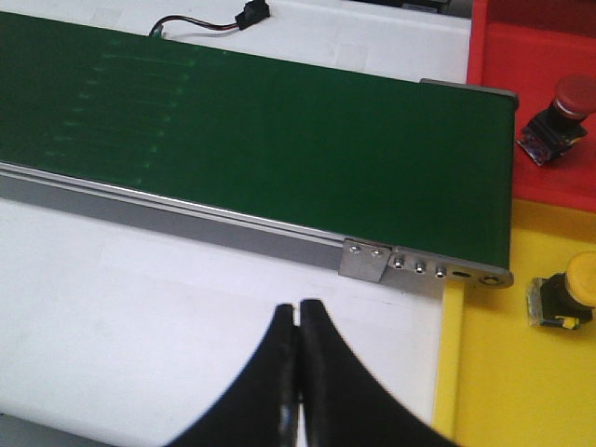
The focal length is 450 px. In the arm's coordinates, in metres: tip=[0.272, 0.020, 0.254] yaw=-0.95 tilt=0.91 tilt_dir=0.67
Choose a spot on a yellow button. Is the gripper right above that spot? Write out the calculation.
Yellow button: pixel (582, 265)
Spot straight below the gripper: (328, 435)
Offset right in the image: about 0.169 m
Offset up in the image: about 0.085 m
Image right, in the arm's axes = (cos(yaw), sin(yaw)) = (cos(-0.95), sin(-0.95)) = (0.582, -0.813)
Image up, in the arm's axes = (-sin(yaw), cos(yaw)) = (0.813, 0.582)
Move = offset right * image right + offset up * image up = 0.169 * (0.582, -0.813) + 0.085 * (0.813, 0.582) = (0.167, -0.088) m
Goal = tip + move = (0.272, 0.020) + (0.167, -0.088) = (0.439, -0.068) m
Length of the move = sqrt(0.167^2 + (-0.088)^2) = 0.189 m
Lined up (within 0.02 m)? 0.189 >= 0.02, so no
